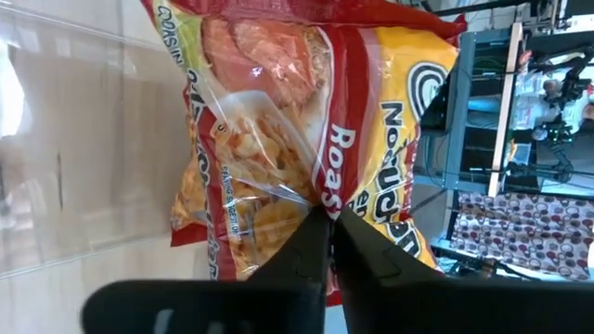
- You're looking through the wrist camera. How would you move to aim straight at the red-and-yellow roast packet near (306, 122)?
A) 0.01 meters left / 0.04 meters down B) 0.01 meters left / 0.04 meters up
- B
